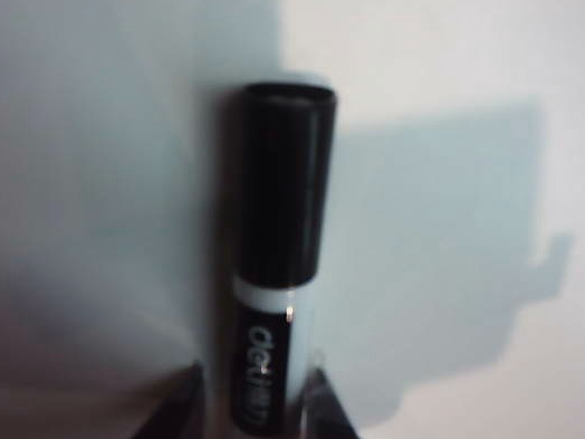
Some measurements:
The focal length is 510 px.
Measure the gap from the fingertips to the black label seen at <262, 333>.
1.6 cm.
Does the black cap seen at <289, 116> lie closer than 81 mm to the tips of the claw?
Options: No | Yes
Yes
